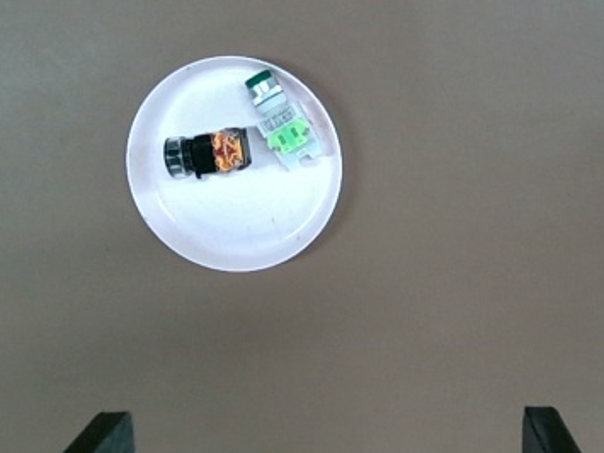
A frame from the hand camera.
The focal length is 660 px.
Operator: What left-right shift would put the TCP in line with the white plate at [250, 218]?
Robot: 100 mm left
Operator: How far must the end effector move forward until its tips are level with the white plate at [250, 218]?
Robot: 419 mm
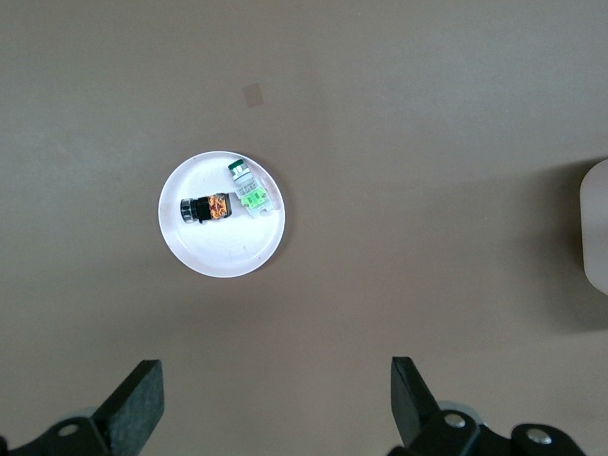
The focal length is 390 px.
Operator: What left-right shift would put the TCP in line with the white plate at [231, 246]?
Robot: 100 mm left
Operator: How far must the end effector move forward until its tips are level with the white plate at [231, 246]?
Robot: 419 mm
